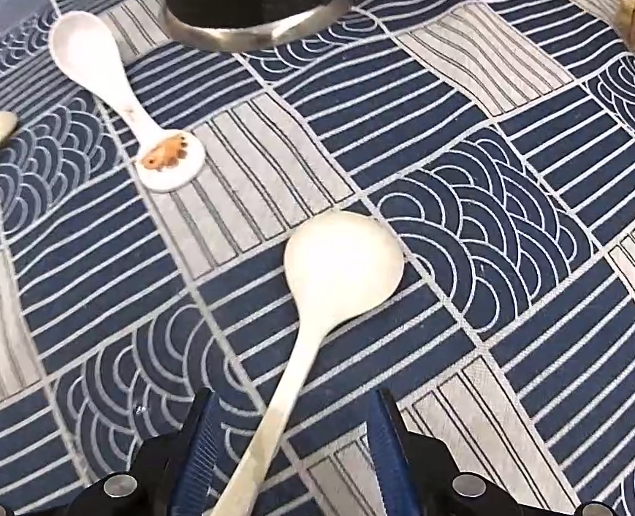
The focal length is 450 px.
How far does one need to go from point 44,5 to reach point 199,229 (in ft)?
0.909

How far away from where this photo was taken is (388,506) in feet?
0.278

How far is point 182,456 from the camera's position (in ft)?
0.268

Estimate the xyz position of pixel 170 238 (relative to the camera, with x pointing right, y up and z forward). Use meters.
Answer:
(-0.059, 0.008, 0.174)

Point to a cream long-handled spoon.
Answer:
(288, 380)

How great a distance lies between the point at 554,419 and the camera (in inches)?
5.40

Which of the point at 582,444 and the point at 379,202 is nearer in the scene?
the point at 582,444

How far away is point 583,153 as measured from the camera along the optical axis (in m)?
0.182

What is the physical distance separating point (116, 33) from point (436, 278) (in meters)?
0.236

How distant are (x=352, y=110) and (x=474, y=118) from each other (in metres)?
0.056

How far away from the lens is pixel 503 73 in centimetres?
20.3

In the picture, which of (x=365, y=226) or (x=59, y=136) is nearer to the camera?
(x=365, y=226)

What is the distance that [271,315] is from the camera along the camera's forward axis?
0.521 feet

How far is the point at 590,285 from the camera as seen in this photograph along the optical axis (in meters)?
0.157

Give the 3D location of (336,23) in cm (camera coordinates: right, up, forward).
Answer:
(1.2, 13.0, 22.5)

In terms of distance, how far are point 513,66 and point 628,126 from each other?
0.070 m

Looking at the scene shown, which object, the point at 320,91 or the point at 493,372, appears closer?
the point at 493,372

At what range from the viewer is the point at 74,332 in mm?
160
